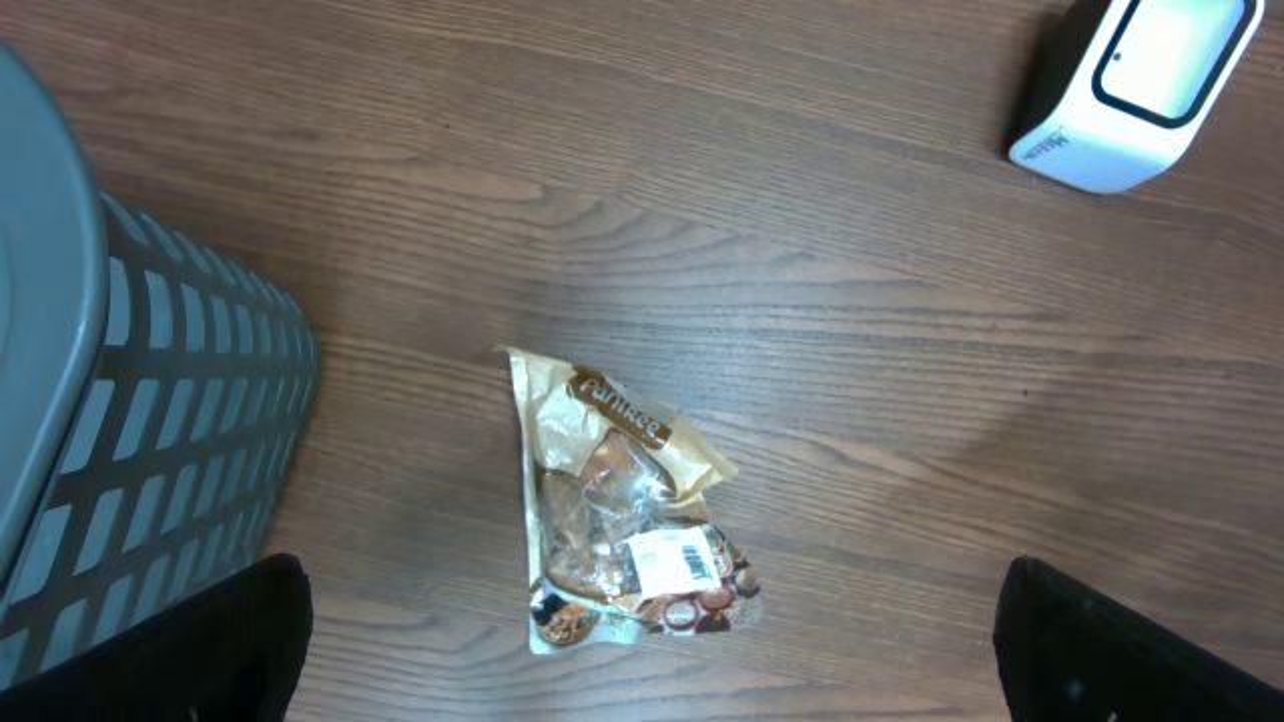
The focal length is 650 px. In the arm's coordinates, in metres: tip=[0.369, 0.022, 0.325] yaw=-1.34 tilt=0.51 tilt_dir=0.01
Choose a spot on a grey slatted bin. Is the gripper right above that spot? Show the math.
Grey slatted bin: at (157, 347)
Spot straight below the gripper: (582, 436)
Error right in the image ≈ -0.144 m
Error up in the image ≈ 0.042 m
Image right, in the arm's axes = (cos(yaw), sin(yaw)) = (cos(-1.34), sin(-1.34)) = (0.229, -0.973)
Image up, in the arm's axes = (-sin(yaw), cos(yaw)) = (0.973, 0.229)
Move = error right · image right + error up · image up = -0.144 · (0.229, -0.973) + 0.042 · (0.973, 0.229) = (0.008, 0.150) m
Goal = tip + move = (0.369, 0.022) + (0.008, 0.150) = (0.377, 0.172) m
Distance to move = √(0.008² + 0.150²) = 0.150 m
Lined up (within 0.02 m)? 0.150 ≥ 0.02, so no
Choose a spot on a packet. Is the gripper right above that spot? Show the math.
Packet: at (638, 572)
Spot straight below the gripper: (582, 436)
Error right in the image ≈ 0.034 m
Error up in the image ≈ -0.080 m
Image right, in the arm's axes = (cos(yaw), sin(yaw)) = (cos(-1.34), sin(-1.34)) = (0.229, -0.973)
Image up, in the arm's axes = (-sin(yaw), cos(yaw)) = (0.973, 0.229)
Move = error right · image right + error up · image up = 0.034 · (0.229, -0.973) + (-0.080) · (0.973, 0.229) = (-0.070, -0.051) m
Goal = tip + move = (0.369, 0.022) + (-0.070, -0.051) = (0.299, -0.029) m
Distance to move = √((-0.070)² + (-0.051)²) = 0.087 m
Lined up (within 0.02 m)? 0.087 ≥ 0.02, so no
